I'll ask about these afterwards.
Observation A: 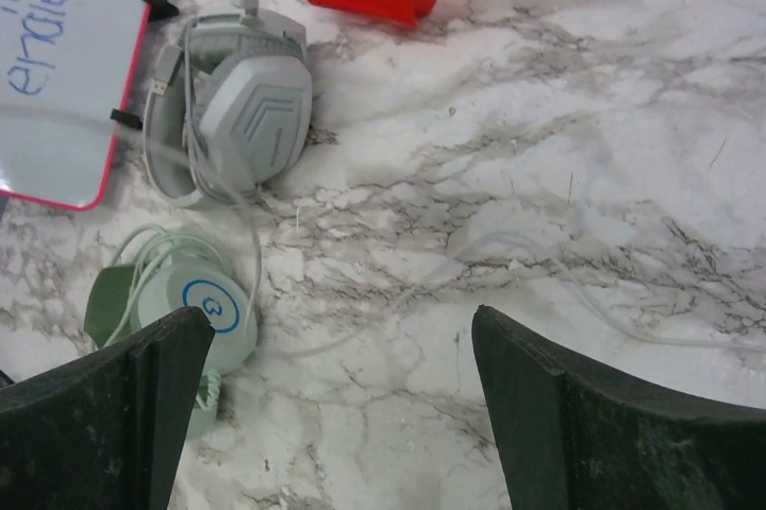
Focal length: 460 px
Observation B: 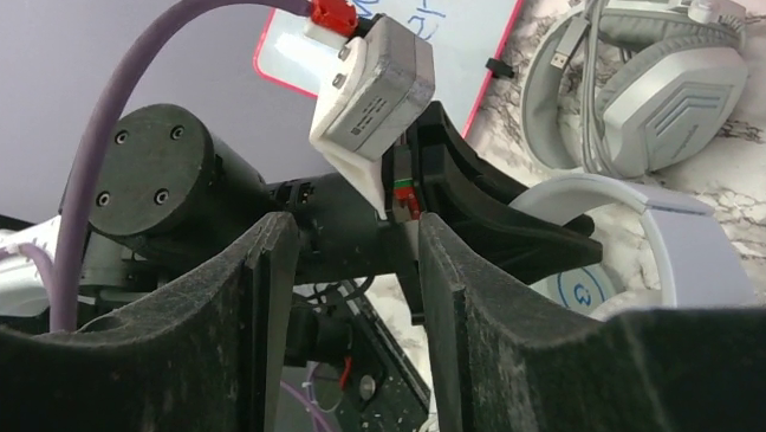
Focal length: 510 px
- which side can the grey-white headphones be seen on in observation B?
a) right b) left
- a)
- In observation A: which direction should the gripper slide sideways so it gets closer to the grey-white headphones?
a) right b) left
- b)
